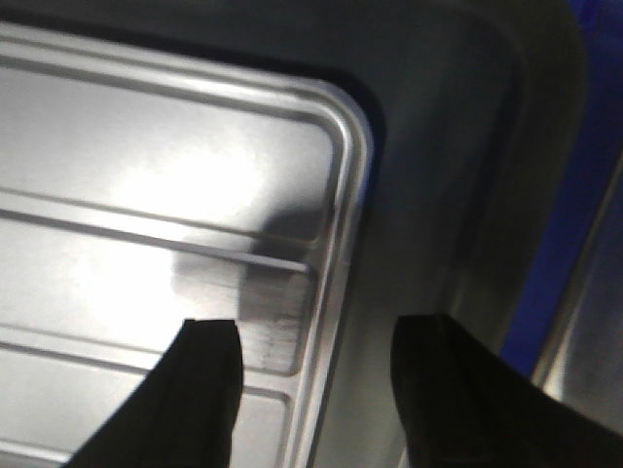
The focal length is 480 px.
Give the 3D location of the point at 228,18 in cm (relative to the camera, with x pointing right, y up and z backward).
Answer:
(-2.1, 5.1, -12.4)

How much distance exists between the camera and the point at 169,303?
147 mm

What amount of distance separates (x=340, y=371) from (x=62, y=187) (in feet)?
0.326

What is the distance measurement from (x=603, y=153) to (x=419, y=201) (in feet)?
0.158

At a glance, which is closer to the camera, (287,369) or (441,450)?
(441,450)

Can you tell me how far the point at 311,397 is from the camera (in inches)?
5.96

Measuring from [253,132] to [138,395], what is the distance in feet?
0.246

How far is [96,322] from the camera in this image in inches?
5.88

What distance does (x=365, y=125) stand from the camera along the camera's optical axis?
13.3cm

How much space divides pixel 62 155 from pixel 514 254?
0.130 meters

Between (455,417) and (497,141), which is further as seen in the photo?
(497,141)

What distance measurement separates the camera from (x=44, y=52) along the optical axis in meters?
0.128

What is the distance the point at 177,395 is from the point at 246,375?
6.9cm

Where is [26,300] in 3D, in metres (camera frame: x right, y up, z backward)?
(-0.088, -0.026, -0.150)

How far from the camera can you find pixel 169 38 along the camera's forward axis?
0.126 metres

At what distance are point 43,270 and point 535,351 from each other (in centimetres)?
14.8

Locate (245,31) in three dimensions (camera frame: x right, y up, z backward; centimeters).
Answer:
(-1.7, 4.8, -12.6)

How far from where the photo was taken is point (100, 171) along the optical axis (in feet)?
0.451

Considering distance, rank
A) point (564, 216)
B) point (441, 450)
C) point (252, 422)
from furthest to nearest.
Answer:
point (252, 422)
point (564, 216)
point (441, 450)

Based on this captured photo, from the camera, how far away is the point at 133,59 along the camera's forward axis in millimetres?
128

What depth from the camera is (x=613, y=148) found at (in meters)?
0.128

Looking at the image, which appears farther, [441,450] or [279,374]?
[279,374]

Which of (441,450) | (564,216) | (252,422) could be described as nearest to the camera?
(441,450)
